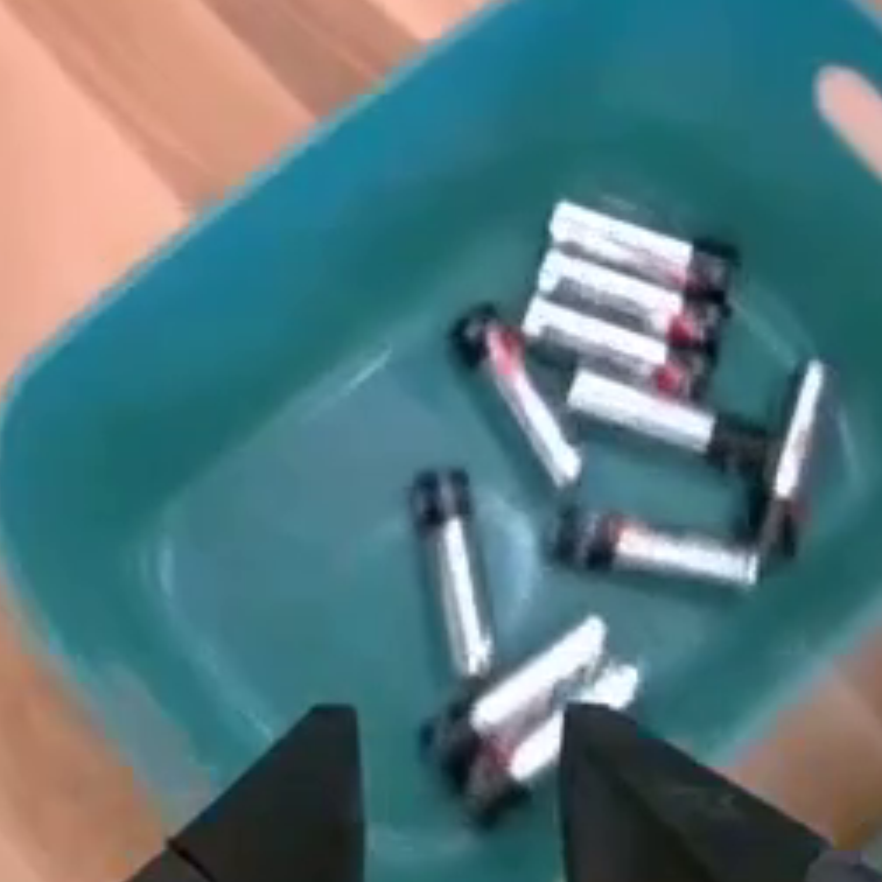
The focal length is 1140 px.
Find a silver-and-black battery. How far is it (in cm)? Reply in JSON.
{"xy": [603, 540], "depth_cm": 27.2}
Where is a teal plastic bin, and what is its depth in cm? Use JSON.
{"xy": [225, 418], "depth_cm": 27.9}
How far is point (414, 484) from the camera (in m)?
0.28
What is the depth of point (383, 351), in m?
0.29
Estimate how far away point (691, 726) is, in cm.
24.8
